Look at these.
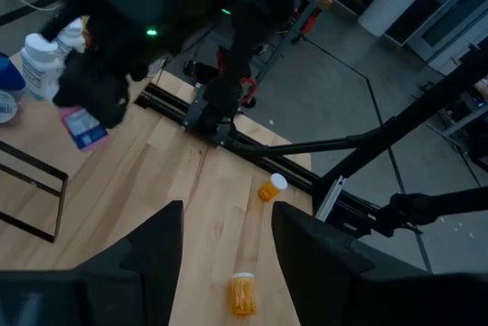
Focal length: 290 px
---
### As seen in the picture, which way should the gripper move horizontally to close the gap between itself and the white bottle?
left

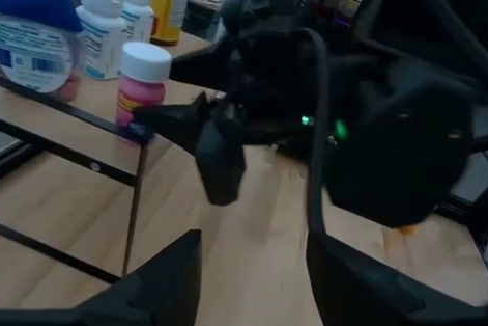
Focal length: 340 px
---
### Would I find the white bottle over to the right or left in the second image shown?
left

